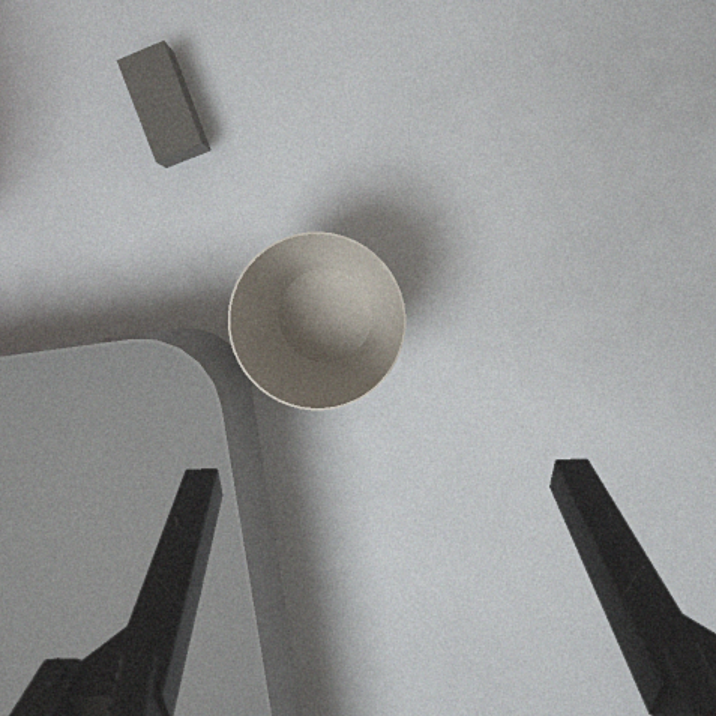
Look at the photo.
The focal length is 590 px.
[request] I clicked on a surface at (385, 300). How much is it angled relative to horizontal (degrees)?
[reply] 73
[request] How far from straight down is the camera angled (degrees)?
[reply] 7
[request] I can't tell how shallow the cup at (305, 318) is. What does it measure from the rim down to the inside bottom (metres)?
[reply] 0.059
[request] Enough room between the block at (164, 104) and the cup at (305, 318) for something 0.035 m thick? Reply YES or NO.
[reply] YES
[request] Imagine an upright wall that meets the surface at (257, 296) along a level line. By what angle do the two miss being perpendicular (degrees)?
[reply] 75
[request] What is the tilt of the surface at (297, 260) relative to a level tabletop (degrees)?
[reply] 71
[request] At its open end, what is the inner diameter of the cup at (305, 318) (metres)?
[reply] 0.079
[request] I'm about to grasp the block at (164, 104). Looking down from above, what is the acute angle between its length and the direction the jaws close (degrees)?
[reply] 72
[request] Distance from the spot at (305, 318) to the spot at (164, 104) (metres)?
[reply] 0.131
